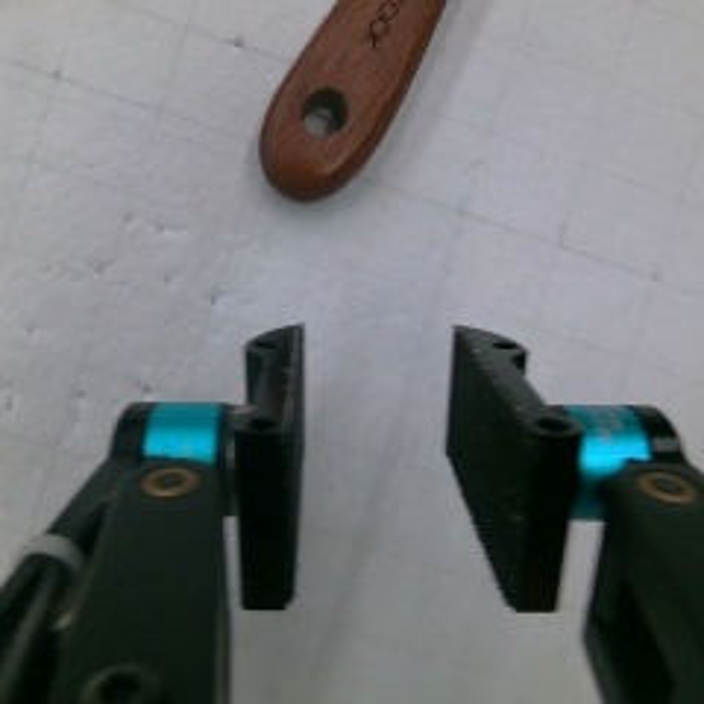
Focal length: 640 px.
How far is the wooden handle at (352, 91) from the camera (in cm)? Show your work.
Actual size ~ 2.2 cm
Edge pixels: (297, 64), (394, 113)
Size in pixels = sqrt((394 - 297)**2 + (113 - 64)**2) = 109 px
Distance from the camera = focal length * actual size / size in pixels = 640 * 2.2 / 109 = 12.9 cm
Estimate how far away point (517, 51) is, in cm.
14.4
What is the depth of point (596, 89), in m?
0.145
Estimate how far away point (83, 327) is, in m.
0.141
